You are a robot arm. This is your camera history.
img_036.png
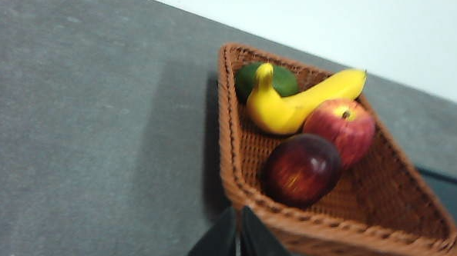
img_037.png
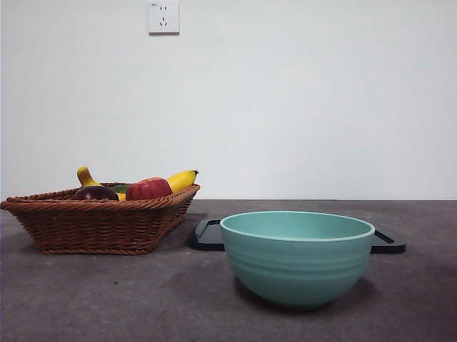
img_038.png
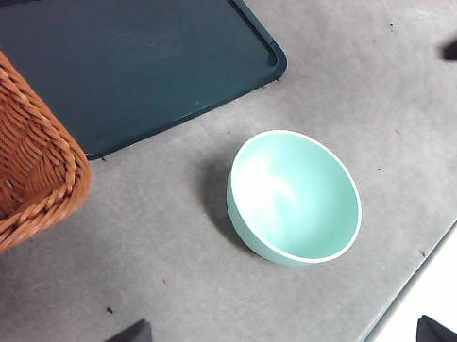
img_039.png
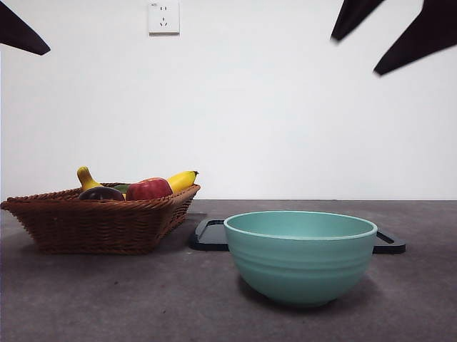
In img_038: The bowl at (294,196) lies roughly 30.1 centimeters from the fingertips.
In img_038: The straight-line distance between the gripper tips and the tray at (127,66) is 34.6 centimeters.
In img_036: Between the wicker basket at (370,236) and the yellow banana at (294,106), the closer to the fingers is the wicker basket.
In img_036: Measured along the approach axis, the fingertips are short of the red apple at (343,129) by 21.6 centimeters.
